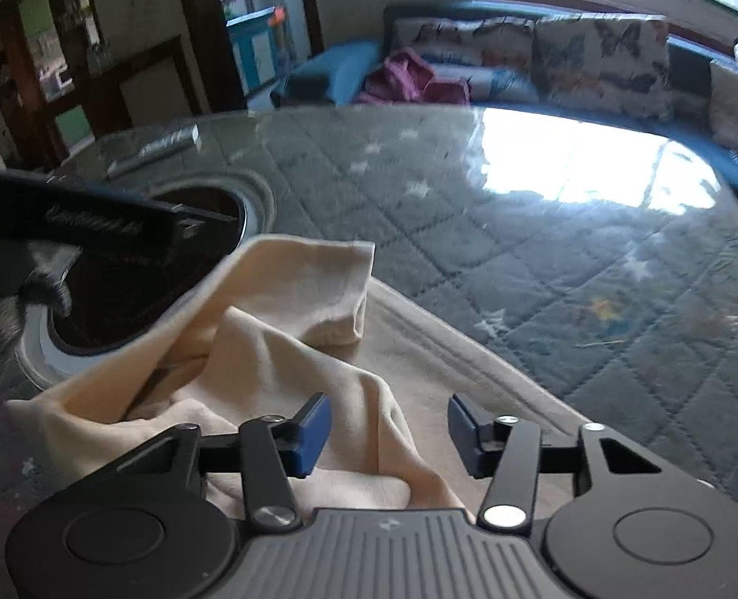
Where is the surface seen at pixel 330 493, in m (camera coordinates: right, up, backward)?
(-0.016, -0.078, -0.145)

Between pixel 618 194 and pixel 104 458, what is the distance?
42.4 cm

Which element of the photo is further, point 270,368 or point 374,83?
point 374,83

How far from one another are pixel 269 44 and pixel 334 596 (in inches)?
146.75

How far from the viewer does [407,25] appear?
4.649 feet

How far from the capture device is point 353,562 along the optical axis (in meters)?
0.048

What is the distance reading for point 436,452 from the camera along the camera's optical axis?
173 mm

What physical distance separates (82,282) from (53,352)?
0.092 metres

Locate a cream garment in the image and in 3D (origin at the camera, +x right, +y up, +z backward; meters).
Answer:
(305, 363), at (-0.034, -0.034, -0.204)

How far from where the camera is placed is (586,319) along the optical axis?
22.0 cm

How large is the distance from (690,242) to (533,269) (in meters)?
0.168

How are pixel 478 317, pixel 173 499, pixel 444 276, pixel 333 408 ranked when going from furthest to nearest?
pixel 444 276 → pixel 478 317 → pixel 333 408 → pixel 173 499

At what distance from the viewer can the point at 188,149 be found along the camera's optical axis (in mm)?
505

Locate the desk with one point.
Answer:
(573, 268)

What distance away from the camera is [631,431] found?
16.5 centimetres

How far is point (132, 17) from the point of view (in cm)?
170.8

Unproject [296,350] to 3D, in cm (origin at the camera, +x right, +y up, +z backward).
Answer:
(-3.9, -2.7, -20.7)

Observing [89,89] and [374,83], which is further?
[89,89]

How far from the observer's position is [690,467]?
14.2 cm
